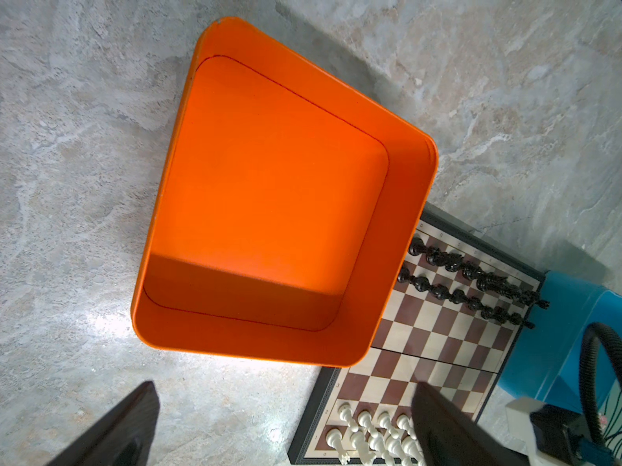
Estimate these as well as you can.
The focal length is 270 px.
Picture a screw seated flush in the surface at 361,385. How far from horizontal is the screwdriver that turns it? 89°
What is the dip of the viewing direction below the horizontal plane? 62°
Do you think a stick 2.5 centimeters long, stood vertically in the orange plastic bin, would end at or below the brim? Yes
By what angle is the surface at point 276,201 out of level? 1°
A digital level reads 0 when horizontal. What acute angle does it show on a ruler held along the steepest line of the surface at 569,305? 83°
